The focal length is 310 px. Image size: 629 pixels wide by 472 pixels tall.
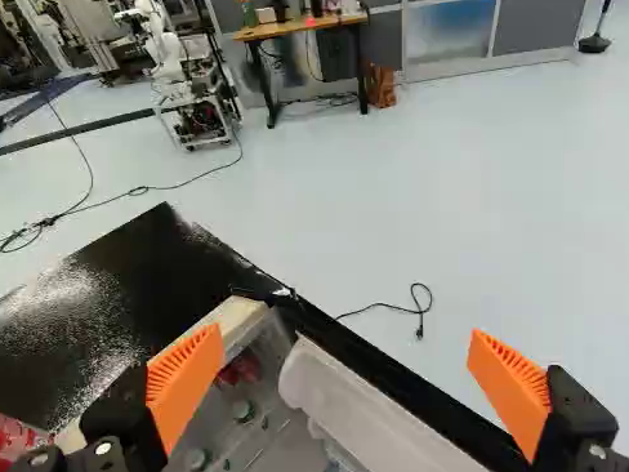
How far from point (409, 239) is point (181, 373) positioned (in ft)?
5.166

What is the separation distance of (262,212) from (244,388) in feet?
4.569

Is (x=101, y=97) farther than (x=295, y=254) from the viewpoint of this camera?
Yes

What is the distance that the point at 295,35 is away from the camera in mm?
3166

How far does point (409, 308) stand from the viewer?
1278 millimetres

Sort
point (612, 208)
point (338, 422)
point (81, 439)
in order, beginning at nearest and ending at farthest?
point (81, 439)
point (338, 422)
point (612, 208)

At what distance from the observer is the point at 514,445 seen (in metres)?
0.243

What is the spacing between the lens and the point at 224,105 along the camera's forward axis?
296.5 cm

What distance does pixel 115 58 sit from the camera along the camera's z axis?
5109 mm

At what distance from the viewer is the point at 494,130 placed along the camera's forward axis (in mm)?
2310

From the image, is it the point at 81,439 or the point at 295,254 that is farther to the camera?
the point at 295,254

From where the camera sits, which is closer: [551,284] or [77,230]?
[551,284]

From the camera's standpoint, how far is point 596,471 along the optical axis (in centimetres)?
7.9

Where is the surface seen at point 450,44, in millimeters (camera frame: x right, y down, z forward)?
(1368, -1899, 3111)

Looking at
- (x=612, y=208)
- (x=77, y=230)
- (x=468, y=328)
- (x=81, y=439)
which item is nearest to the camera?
(x=81, y=439)

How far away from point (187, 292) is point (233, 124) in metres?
2.867

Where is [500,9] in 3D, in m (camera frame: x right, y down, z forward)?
(1.775, -2.146, 2.916)

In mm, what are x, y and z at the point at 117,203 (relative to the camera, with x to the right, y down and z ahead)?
(-1432, -228, 2483)

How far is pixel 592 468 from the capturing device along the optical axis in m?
0.080

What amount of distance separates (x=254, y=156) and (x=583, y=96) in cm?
284.7

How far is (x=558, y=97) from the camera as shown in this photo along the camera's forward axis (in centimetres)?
253.6

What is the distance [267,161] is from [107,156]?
1698 millimetres

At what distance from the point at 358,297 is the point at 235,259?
0.968 m
